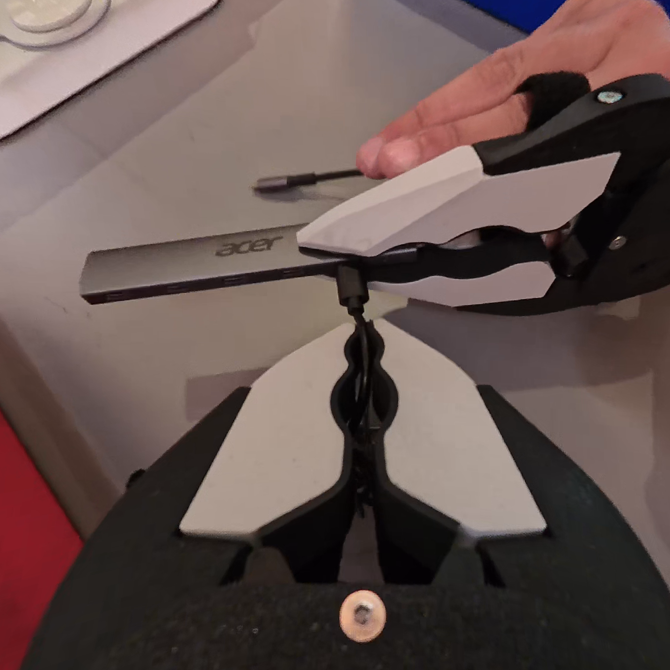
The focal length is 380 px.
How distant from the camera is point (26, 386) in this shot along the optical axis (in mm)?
225

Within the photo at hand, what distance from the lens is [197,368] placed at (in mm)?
215

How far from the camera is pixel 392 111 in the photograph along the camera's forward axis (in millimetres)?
264

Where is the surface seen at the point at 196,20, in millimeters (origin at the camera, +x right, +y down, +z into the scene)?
(-104, -242, 319)

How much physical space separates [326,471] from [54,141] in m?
0.330

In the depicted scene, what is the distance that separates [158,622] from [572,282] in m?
0.170

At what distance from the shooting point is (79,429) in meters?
0.211

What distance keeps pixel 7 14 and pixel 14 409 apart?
318 millimetres

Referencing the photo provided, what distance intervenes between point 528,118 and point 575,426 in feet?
0.464

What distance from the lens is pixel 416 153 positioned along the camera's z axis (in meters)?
0.126

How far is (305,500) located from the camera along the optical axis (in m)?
0.067

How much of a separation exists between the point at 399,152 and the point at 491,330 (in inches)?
4.49

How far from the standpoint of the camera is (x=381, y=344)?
0.112 m

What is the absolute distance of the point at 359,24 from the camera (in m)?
0.298

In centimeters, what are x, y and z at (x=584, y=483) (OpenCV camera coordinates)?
(4.7, 2.8, 6.5)

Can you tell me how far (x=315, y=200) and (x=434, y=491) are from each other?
0.701 feet

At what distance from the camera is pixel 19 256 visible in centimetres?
25.7

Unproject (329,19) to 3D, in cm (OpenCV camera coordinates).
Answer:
(-0.1, -23.9, 30.3)
